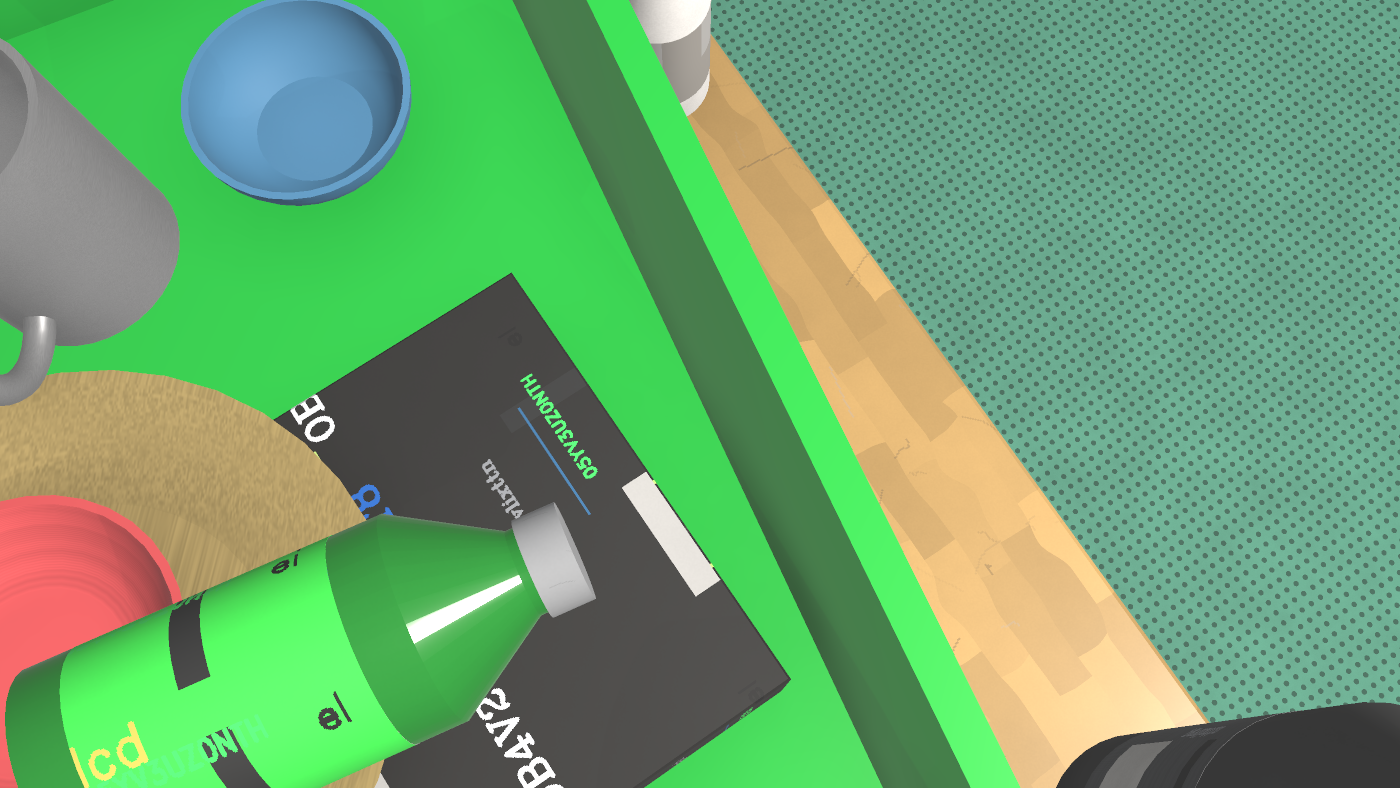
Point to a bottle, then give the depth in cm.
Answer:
(298, 661), 35.0 cm

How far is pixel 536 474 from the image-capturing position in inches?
19.04

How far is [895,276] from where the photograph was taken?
132.7 cm

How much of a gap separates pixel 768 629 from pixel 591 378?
124 mm

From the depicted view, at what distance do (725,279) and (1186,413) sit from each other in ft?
3.312

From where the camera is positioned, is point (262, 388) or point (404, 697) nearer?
point (404, 697)

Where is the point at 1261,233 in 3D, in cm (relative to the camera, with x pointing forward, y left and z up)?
(134.2, -55.4, 15.8)

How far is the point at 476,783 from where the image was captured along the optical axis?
0.454 metres

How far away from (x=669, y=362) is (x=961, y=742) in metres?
0.242

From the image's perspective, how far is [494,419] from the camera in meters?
0.489

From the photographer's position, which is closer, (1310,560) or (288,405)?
(288,405)

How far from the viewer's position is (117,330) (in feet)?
1.552

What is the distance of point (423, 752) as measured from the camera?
457 millimetres

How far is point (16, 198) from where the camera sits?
40.0 cm

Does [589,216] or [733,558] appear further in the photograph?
[589,216]

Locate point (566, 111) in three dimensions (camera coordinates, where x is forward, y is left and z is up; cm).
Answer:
(58.3, 5.7, 12.1)

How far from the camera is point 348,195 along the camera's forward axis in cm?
57.8

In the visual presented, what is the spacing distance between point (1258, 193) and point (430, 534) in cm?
119.0
